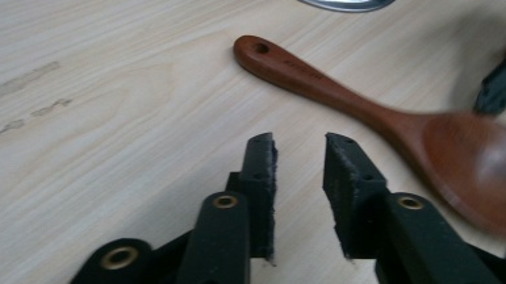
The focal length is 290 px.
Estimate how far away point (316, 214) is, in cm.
14.8
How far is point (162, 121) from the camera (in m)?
0.156
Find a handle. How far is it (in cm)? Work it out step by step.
Location: (263, 58)
Edges: (234, 44), (391, 123)
Span in the image = √((391 − 234)² + (123 − 44)²) = 176 px
Physical span ≈ 10.8 cm
Depth = focal length × physical span / span in the image = 290 × 10.8 / 176 = 17.8 cm
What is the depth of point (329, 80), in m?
0.177
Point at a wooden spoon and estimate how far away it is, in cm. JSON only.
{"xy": [475, 161], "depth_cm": 16.7}
